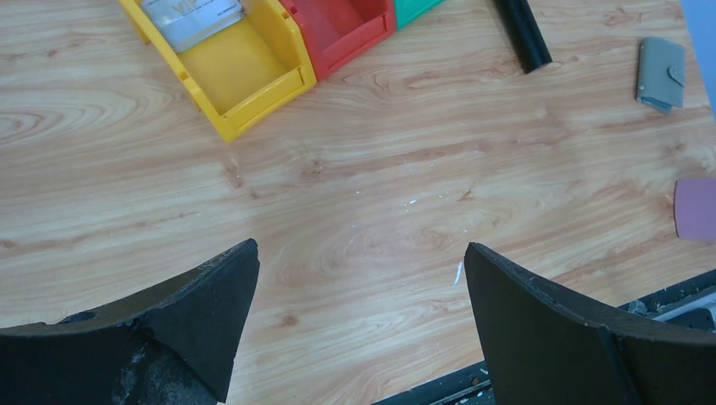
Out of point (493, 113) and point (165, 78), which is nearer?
point (165, 78)

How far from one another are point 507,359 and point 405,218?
339 millimetres

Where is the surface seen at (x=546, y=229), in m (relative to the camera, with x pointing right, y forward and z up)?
(0.249, 0.497, -0.033)

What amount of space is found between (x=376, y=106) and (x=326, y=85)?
0.066 metres

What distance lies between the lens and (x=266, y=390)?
14.93 inches

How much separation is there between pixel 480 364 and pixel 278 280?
26.8 centimetres

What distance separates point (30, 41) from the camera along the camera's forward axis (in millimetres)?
358

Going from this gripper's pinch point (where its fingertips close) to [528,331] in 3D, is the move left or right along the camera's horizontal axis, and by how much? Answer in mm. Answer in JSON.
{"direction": "right", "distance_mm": 44}

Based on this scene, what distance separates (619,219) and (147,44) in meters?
0.655

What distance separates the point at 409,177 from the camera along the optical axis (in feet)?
1.481

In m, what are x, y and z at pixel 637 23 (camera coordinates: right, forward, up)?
(0.448, 0.593, 0.301)

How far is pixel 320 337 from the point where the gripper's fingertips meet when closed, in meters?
0.285

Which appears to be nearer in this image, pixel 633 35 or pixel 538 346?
pixel 538 346

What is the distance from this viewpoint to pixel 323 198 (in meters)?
0.419

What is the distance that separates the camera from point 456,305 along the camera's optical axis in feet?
1.469

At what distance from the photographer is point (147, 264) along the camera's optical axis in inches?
14.30

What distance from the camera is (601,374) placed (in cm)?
6.5

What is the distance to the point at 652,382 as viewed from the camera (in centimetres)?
5.5

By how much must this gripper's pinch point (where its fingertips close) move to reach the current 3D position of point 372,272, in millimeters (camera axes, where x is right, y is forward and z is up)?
(11, 275, -60)

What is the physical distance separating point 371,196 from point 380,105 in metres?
0.115

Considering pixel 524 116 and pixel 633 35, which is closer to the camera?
pixel 524 116

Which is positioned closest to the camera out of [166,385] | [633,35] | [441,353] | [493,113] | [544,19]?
[166,385]

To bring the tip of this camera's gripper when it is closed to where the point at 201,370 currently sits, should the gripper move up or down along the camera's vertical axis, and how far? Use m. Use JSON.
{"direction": "down", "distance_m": 0.026}

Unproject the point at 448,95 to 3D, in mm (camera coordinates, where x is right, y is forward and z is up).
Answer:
(111, 480, 145)

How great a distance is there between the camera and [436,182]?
0.460 m

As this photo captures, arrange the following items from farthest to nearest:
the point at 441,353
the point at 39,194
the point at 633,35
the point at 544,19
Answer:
the point at 633,35 → the point at 544,19 → the point at 441,353 → the point at 39,194

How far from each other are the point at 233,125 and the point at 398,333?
29.2cm
